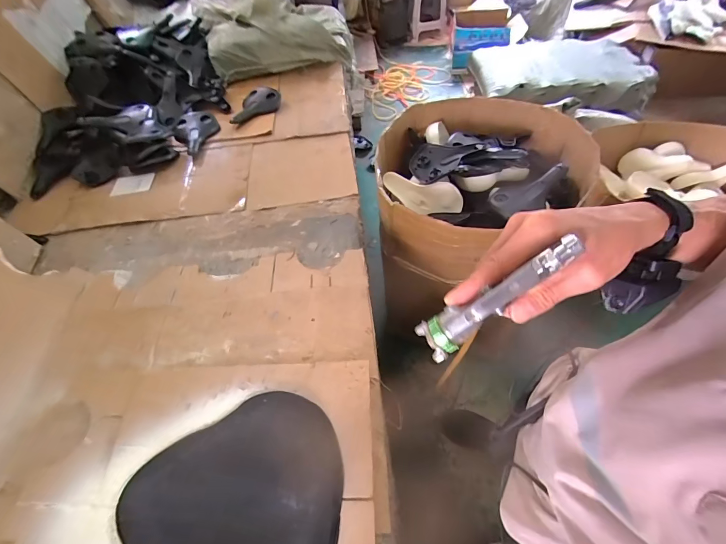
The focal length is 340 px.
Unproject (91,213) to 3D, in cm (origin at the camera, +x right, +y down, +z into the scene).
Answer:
(-87.4, -18.8, 110.1)

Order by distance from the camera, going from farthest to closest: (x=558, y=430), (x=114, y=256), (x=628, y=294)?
(x=114, y=256)
(x=558, y=430)
(x=628, y=294)

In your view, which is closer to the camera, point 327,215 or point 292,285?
point 292,285

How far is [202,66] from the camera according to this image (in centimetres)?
158.0

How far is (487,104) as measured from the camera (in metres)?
1.279

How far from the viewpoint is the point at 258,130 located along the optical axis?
1.352m

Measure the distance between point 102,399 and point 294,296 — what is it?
1.420 feet

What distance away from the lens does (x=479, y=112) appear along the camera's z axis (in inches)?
51.11

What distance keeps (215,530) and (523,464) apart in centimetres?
49.4

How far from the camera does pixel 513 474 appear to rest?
1.630ft

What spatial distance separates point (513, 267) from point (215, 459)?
0.620 metres

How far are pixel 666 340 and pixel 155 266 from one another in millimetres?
1031

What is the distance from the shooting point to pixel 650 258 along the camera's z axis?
278 mm

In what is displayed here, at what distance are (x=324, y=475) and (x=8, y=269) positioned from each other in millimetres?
848

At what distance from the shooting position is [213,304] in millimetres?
834

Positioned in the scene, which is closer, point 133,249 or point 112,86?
point 133,249

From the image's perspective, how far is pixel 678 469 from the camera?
0.269 meters

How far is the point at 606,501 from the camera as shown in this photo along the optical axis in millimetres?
327

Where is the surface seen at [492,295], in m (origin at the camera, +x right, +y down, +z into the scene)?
(0.089, 0.017, 0.236)

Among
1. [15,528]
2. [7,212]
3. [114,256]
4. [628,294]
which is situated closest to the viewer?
[628,294]

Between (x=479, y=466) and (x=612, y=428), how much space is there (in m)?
1.132

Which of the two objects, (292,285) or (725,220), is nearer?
(725,220)

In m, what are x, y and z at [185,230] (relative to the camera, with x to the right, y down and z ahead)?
(-0.548, -0.128, 1.057)
